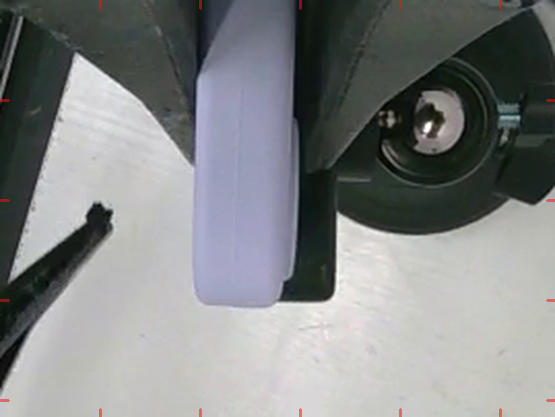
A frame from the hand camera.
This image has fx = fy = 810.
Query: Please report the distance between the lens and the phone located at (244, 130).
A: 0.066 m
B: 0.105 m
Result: B
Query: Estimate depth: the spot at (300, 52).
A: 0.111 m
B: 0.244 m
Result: A
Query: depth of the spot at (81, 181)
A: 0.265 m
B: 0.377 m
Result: B
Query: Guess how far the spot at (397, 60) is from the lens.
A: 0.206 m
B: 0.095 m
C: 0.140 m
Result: B
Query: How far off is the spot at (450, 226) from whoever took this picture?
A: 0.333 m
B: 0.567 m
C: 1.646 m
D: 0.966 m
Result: A
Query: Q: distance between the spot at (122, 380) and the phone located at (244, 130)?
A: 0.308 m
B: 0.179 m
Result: A
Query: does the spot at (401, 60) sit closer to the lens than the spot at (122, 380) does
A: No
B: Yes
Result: B
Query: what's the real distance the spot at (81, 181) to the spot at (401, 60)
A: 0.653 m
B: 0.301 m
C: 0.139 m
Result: B
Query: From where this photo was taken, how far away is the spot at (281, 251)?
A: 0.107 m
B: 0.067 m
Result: A
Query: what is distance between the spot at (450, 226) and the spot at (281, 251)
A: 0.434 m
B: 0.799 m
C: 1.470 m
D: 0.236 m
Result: D
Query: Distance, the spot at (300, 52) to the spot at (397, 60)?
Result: 0.020 m
